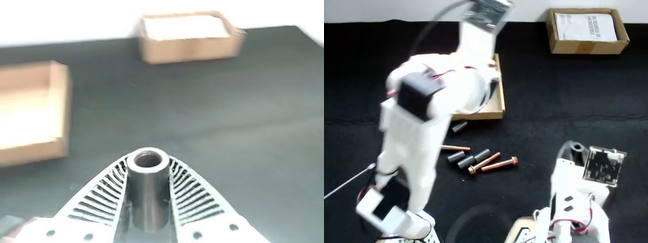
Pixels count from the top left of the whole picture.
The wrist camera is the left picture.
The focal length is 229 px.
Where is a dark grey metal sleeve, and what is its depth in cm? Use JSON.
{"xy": [148, 203], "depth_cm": 11.1}
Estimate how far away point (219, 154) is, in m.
0.334
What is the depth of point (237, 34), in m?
0.496
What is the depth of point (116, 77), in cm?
46.1
